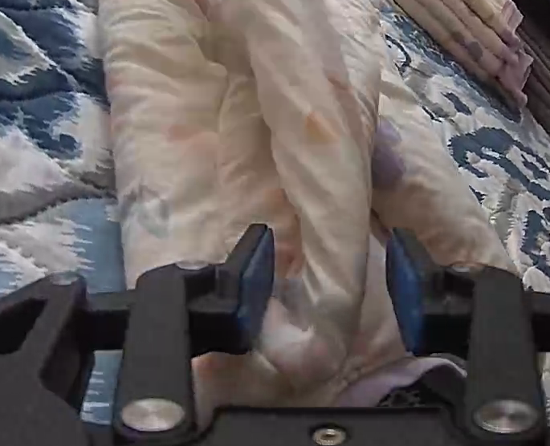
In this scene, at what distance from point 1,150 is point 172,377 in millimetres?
124

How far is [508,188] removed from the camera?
43.5 cm

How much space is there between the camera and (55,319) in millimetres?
84

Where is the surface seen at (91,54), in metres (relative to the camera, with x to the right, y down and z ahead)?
(-0.072, -0.062, 0.218)

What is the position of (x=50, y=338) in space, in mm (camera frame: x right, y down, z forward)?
(-31, 17, 79)

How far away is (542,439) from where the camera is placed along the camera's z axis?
5.9cm

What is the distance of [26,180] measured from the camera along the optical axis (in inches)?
6.67

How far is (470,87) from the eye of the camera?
54.5 centimetres

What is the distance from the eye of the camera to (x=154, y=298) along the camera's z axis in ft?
0.304

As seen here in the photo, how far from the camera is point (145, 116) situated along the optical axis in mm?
187

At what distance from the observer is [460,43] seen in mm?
571

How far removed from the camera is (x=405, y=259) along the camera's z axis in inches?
4.62

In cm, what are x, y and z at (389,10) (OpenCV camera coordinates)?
(11.0, -20.4, 54.2)

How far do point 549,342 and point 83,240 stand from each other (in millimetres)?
131
